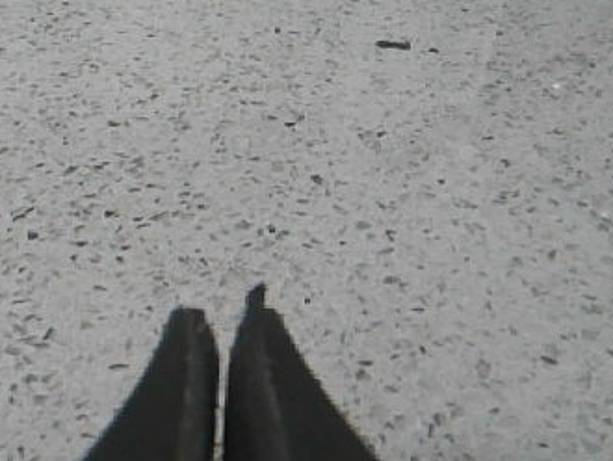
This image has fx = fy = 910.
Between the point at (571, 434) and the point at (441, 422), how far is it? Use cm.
2.2 cm
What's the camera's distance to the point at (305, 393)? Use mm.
94 mm
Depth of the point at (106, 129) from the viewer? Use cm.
22.3 cm
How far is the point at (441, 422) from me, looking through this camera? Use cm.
16.8 cm
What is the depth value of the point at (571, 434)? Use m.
0.170 m
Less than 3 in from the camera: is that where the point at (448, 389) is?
no
